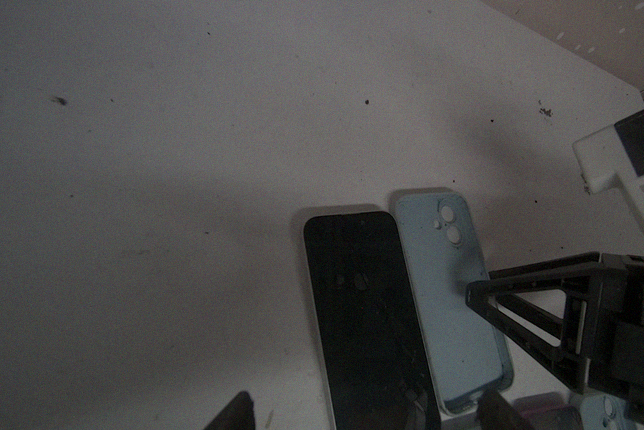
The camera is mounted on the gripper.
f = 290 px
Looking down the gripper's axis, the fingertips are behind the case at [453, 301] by 120 millimetres.
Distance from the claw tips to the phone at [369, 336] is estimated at 88 millimetres.
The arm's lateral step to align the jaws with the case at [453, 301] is 72 millimetres right.
